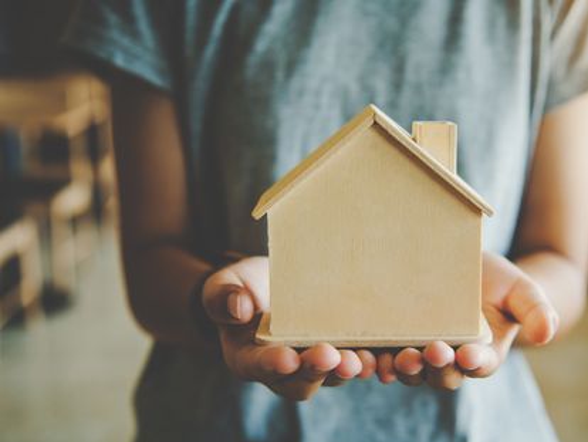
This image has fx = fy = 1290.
Width across the wooden model house, please. Answer in a sentence.
My estimate is 13.0 centimetres.
